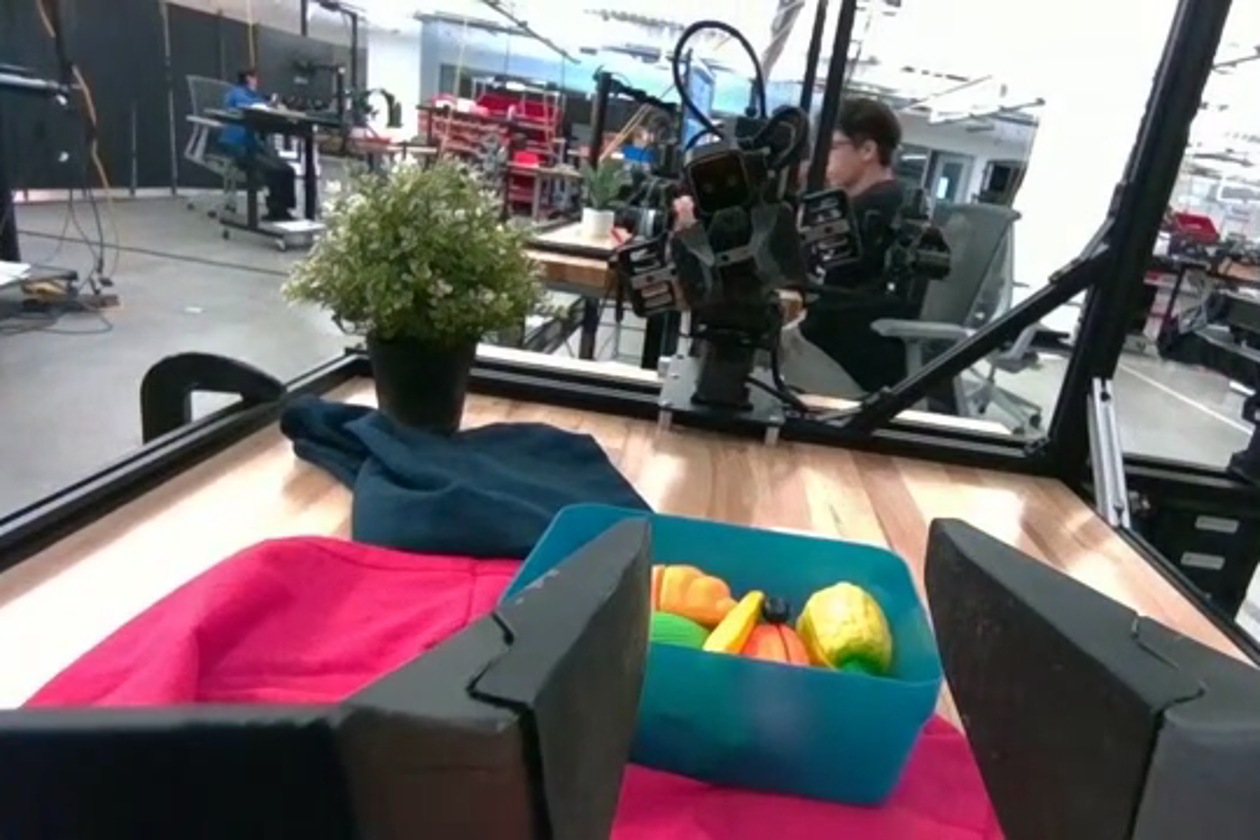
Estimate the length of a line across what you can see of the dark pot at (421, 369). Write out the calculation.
Actual size ≈ 6.9 cm
Opposite edges: (377, 384), (465, 389)
Size in pixels = sqrt((465 - 377)^2 + (389 - 384)^2) = 88 px
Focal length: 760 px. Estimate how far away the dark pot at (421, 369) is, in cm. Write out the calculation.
Distance = focal length * actual size / size in pixels = 760 * 6.9 / 88 = 59.6 cm
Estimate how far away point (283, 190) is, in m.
4.919
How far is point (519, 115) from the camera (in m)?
4.777
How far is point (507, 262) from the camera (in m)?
0.592
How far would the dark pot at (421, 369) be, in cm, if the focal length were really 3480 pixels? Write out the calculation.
Distance = focal length * actual size / size in pixels = 3480 * 6.9 / 88 = 272.9 cm
